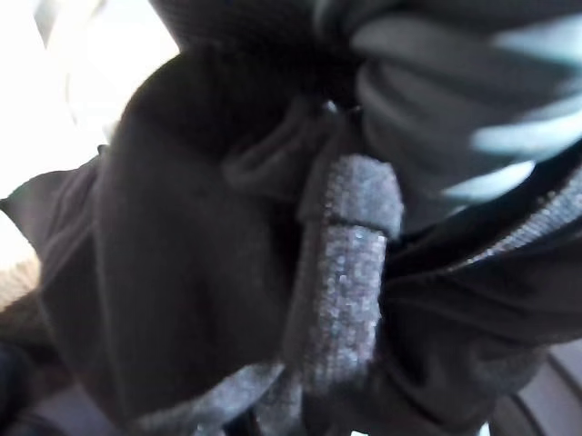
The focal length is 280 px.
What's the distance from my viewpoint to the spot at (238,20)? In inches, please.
3.1 in

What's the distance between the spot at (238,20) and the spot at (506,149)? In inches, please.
3.0 in

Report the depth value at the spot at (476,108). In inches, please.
2.4 in

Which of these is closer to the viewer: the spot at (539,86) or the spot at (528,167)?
The spot at (539,86)

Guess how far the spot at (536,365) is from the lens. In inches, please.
3.3 in

